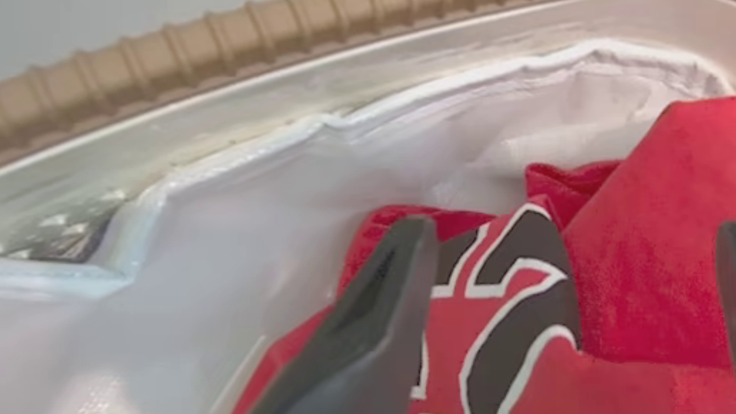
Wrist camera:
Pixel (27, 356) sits 16.9cm from the camera.
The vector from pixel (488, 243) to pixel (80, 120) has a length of 8.1cm.
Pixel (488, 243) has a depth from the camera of 15.8cm.
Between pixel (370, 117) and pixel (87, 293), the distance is 6.9cm.
